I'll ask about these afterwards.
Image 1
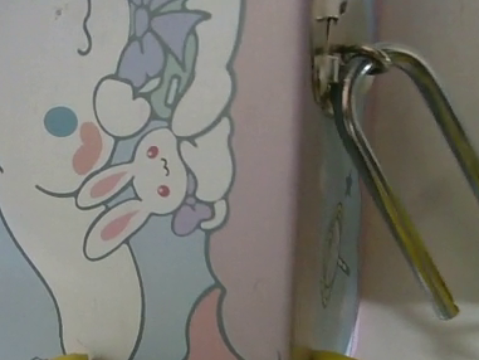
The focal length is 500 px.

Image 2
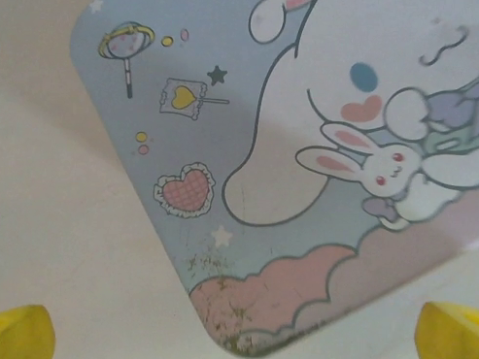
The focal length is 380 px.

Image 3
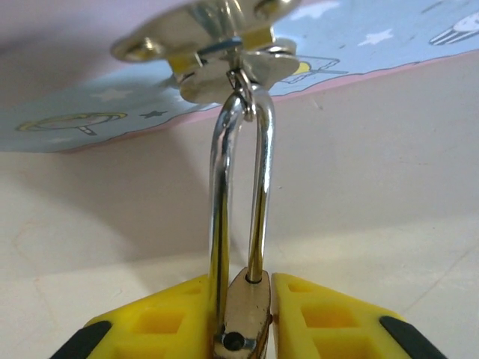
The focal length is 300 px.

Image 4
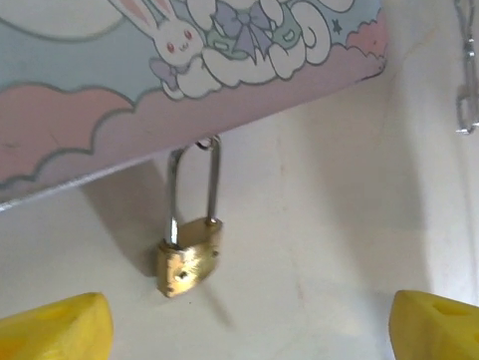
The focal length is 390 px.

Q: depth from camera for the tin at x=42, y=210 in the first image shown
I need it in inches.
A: It's roughly 3.7 inches from the lens.
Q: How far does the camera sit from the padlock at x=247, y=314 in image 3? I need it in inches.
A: Maybe 3.0 inches.
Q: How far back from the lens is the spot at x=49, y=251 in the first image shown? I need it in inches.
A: I'd say 3.7 inches.
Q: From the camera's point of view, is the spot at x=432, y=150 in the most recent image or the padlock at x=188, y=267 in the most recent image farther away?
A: The spot at x=432, y=150 in the most recent image, by depth.
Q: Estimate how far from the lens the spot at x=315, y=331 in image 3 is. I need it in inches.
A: Somewhere near 2.3 inches.
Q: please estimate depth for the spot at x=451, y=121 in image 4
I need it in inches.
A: Roughly 17.0 inches.
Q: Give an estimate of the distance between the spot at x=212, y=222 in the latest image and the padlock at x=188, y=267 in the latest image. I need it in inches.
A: ~0.8 inches
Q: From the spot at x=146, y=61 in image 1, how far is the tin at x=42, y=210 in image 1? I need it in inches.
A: The distance is about 1.4 inches.
